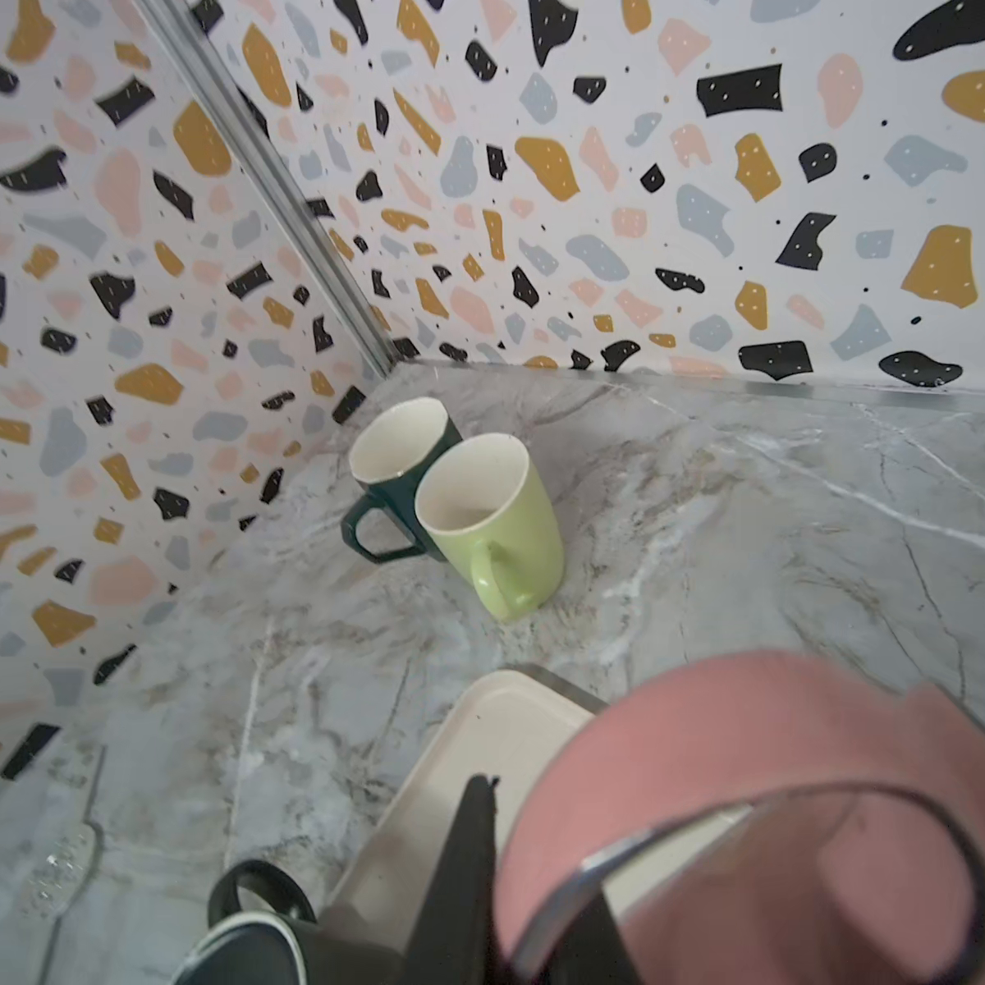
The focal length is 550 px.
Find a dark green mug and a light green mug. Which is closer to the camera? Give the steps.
Dark green mug: pixel (413, 432), depth ≈ 44.8 cm
Light green mug: pixel (484, 531), depth ≈ 33.1 cm
Compare the depths: 33.1 < 44.8
Closer to the camera: light green mug
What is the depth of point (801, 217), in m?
0.383
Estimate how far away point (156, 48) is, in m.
0.561
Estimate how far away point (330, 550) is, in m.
0.551
